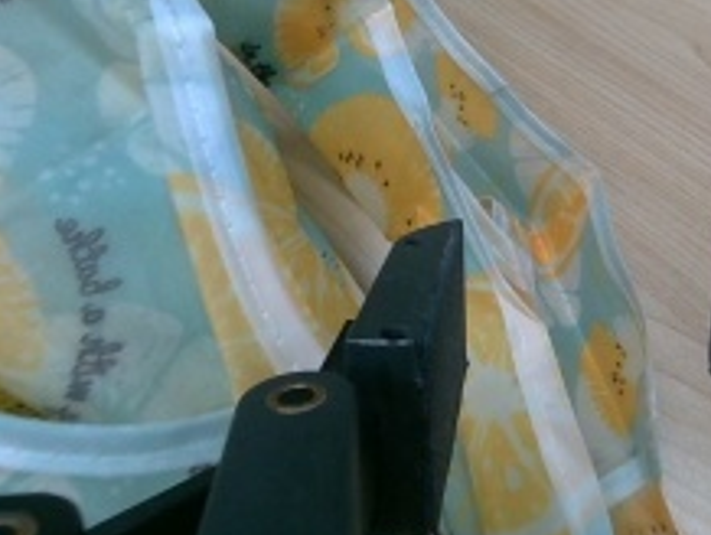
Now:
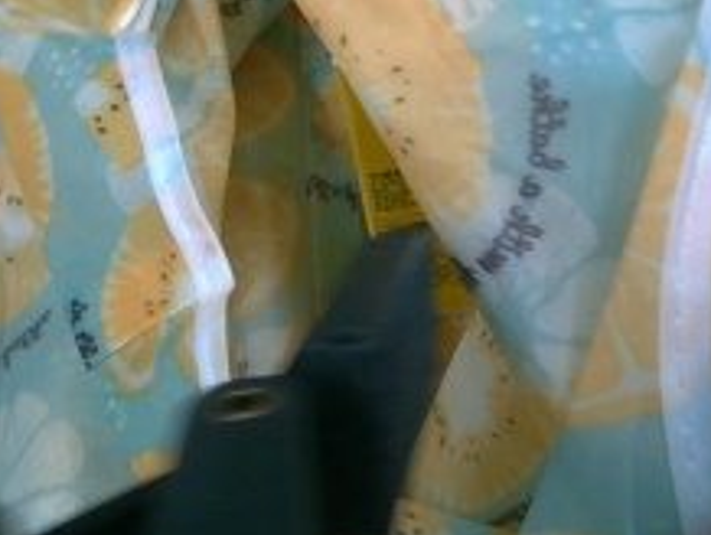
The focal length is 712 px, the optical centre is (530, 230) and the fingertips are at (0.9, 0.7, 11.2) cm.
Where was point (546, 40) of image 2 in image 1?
[62, 187]
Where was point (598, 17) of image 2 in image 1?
[110, 145]
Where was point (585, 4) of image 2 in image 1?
[94, 138]
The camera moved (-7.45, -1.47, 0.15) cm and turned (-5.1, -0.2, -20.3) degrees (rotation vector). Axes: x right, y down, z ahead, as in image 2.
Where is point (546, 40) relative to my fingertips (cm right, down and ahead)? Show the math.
In image 1: (62, 187)
Lens distortion: small
Corrected for the turn = (62, 187) rotated by (5.1, 0.2, 20.3) degrees = (112, -39)
Shift in x = 112 - 546 = -434 px
Pixels from centre = 112 - 530 = -418 px
Depth = (focal length · move right - pixels from centre · move ahead) / shift = (712 · (-7.45) - (-418) · 0.15) / (-434) = (-5304.4 - (-62.7)) / (-434) = -5241.7 / (-434) = 12.1 cm
Right of the camera = (x - centre x) · depth / focal length = (546 - 530) · 12.1 / 712 = 0.3 cm
Down from the camera = (y - centre y) · depth / focal length = (40 - 230) · 12.1 / 712 = -3.2 cm
Offset = (right, down, depth) - fingertips = (0.3, -3.2, 12.1) - (0.9, 0.7, 11.2) = (-0.6, -3.9, 0.9) cm
Between the fingers? no
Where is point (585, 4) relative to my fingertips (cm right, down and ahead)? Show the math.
In image 1: (94, 138)
Lens distortion: small
Corrected for the turn = (94, 138) rotated by (5.1, 0.2, 20.3) degrees = (158, -76)
Shift in x = 158 - 585 = -427 px
Pixels from centre = 158 - 530 = -372 px
Depth = (focal length · move right - pixels from centre · move ahead) / shift = (712 · (-7.45) - (-372) · 0.15) / (-427) = (-5304.4 - (-55.8)) / (-427) = -5248.6 / (-427) = 12.3 cm
Right of the camera = (x - centre x) · depth / focal length = (585 - 530) · 12.3 / 712 = 1.0 cm
Down from the camera = (y - centre y) · depth / focal length = (4 - 230) · 12.3 / 712 = -3.9 cm
Offset = (right, down, depth) - fingertips = (1.0, -3.9, 12.3) - (0.9, 0.7, 11.2) = (0.1, -4.6, 1.1) cm
Between the fingers? no
